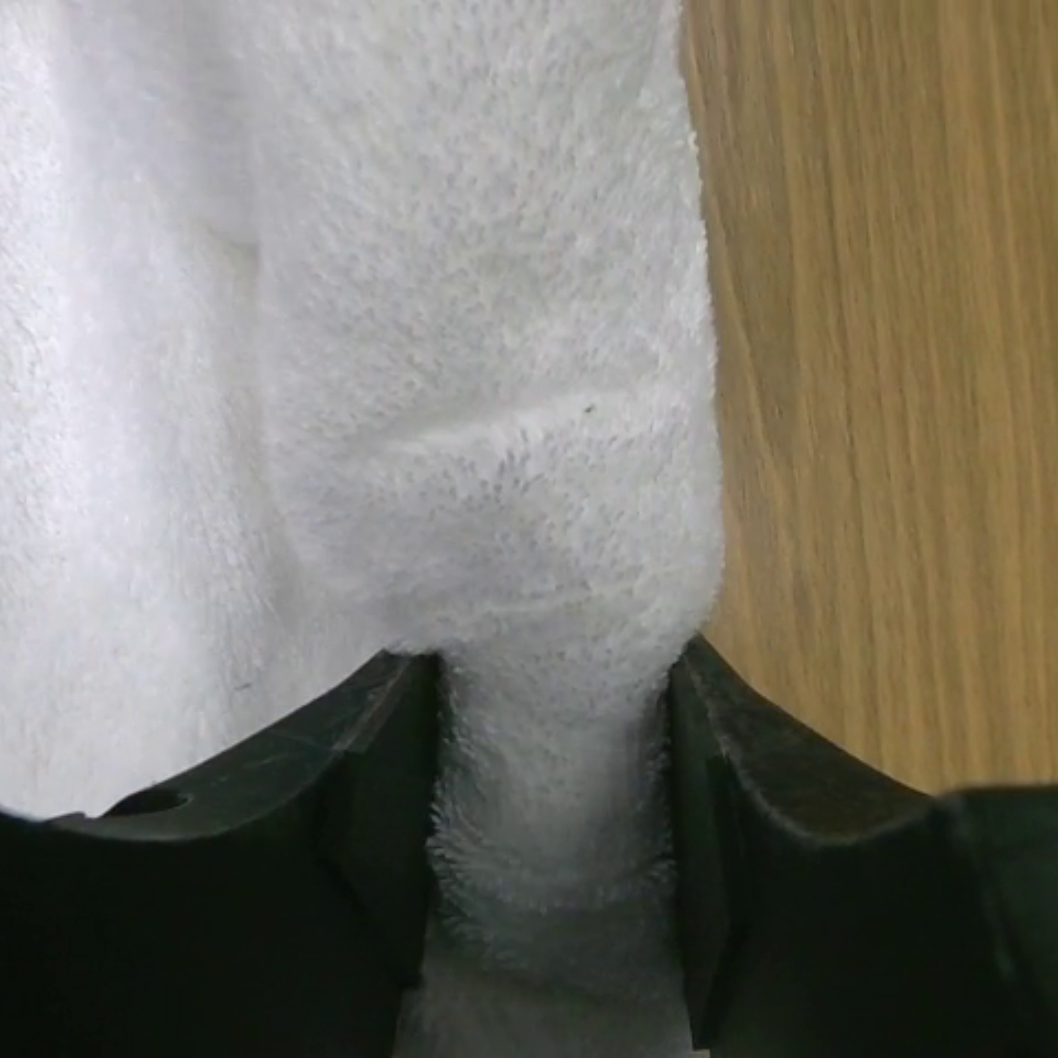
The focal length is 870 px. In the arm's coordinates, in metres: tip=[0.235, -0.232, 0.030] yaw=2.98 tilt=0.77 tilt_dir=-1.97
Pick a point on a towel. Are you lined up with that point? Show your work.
Towel: at (296, 331)
Going straight down, the gripper lands at: (554, 635)
Offset right in the image ≈ -0.036 m
Offset up in the image ≈ 0.048 m
Image right, in the arm's axes = (cos(yaw), sin(yaw)) = (cos(2.98), sin(2.98)) = (-0.987, 0.161)
Image up, in the arm's axes = (-sin(yaw), cos(yaw)) = (-0.161, -0.987)
Move = offset right × image right + offset up × image up = -0.036 × (-0.987, 0.161) + 0.048 × (-0.161, -0.987) = (0.028, -0.053) m
New position = tip + move = (0.235, -0.232) + (0.028, -0.053) = (0.263, -0.285) m
Distance to move = √(0.028² + (-0.053)²) = 0.060 m
Lined up (within 0.02 m)? 0.060 ≥ 0.02, so no
